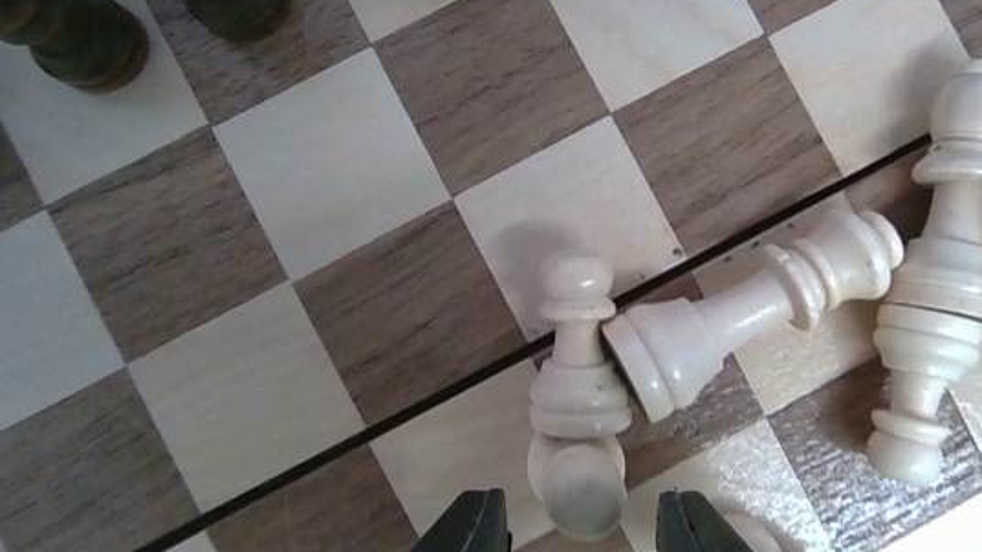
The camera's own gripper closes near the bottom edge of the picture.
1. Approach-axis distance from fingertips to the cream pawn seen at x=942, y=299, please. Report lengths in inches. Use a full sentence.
Along the gripper's pointing direction, the cream pawn seen at x=942, y=299 lies ahead of the fingertips by 1.0 inches.
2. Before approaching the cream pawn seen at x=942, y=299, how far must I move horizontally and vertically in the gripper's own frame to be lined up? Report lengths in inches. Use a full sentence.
In the end effector's frame, pointing the fingers straight at the cream pawn seen at x=942, y=299 calls for a shift of 2.1 inches right and 0.9 inches up.
